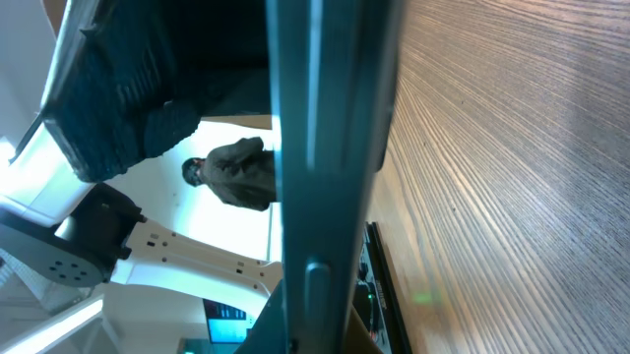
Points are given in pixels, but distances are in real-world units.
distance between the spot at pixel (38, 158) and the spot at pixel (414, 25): 45.4 cm
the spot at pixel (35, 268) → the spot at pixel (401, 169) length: 43.5 cm
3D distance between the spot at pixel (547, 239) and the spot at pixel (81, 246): 38.7 cm
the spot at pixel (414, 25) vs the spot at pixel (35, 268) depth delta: 13.5 cm
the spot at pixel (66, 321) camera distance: 272.4 cm
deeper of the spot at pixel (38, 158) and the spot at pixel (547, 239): the spot at pixel (38, 158)
